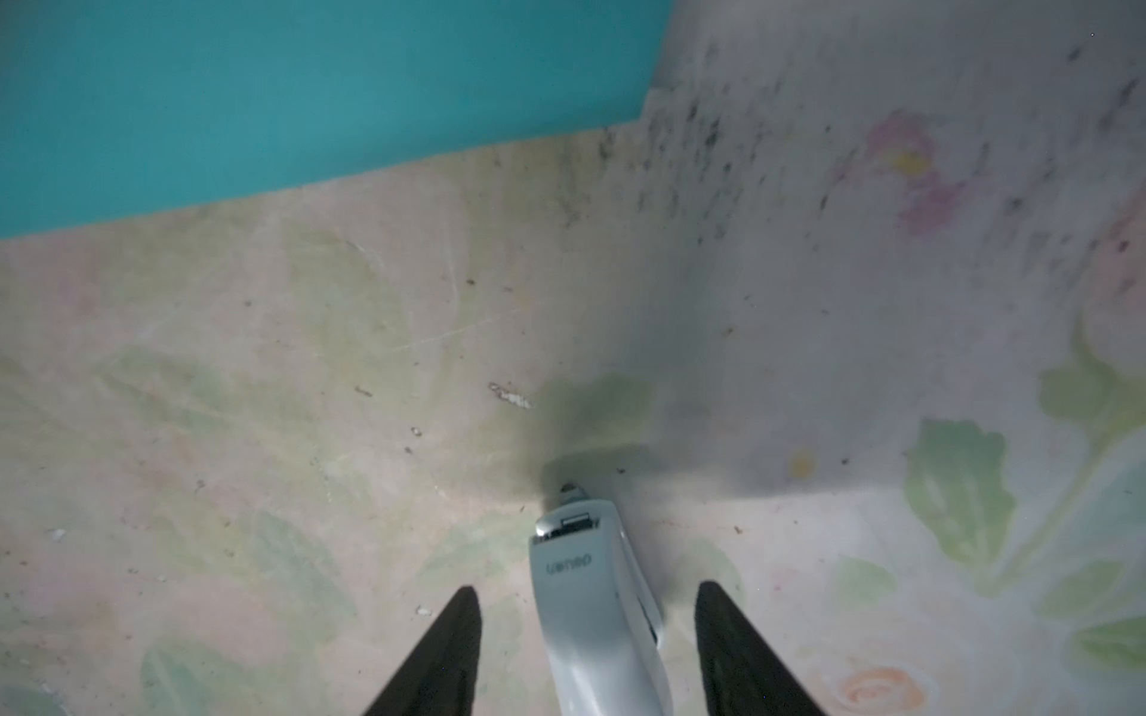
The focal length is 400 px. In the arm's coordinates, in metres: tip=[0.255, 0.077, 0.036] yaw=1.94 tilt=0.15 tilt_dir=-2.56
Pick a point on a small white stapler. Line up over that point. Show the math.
Small white stapler: pixel (595, 608)
Where the gripper would land: (581, 601)
Offset right in the picture ≈ 0.004 m
Offset up in the picture ≈ 0.004 m
Picture right, in the arm's axes = (cos(yaw), sin(yaw)) = (cos(1.94), sin(1.94)) = (-0.361, 0.933)
Picture up, in the arm's axes = (-sin(yaw), cos(yaw)) = (-0.933, -0.361)
Move = offset right × picture right + offset up × picture up = 0.004 × (-0.361, 0.933) + 0.004 × (-0.933, -0.361) = (-0.005, 0.002) m
Goal = tip + move = (0.255, 0.077) + (-0.005, 0.002) = (0.250, 0.079) m
Length of the move = √((-0.005)² + 0.002²) = 0.005 m
Already lined up (within 0.02 m)? 0.005 < 0.02, so yes
